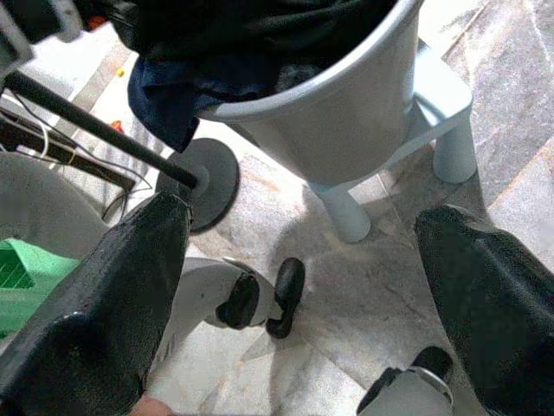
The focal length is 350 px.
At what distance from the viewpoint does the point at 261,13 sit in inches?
11.80

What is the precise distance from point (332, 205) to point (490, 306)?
0.592m

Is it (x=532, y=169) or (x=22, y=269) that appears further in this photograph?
(x=22, y=269)

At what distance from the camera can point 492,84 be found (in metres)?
0.771

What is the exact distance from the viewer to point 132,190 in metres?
1.160

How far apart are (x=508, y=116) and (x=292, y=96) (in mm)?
660

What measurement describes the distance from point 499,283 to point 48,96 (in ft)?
2.643

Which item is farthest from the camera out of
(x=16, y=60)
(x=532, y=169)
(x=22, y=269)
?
(x=22, y=269)

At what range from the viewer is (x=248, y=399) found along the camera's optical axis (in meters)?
0.829

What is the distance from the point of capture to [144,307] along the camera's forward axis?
2.82 inches

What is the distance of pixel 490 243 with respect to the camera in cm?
7.1

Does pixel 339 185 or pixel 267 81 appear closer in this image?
pixel 267 81

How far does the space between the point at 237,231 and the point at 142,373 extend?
0.871 meters

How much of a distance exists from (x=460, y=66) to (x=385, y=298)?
0.565 meters

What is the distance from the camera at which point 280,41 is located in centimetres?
31.2

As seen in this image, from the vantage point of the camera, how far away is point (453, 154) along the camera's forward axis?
664mm

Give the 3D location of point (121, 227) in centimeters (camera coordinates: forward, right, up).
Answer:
(7.6, -3.5, -0.4)

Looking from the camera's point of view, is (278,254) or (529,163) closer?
(529,163)

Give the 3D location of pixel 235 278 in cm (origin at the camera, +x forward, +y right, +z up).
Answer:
(50.0, -6.3, -10.1)

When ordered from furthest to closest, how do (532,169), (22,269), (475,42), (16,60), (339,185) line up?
(22,269), (475,42), (532,169), (339,185), (16,60)

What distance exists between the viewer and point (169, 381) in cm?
92.8

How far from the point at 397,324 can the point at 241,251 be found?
419mm

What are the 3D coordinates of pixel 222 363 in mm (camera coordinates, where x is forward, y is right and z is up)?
(879, -147, -392)
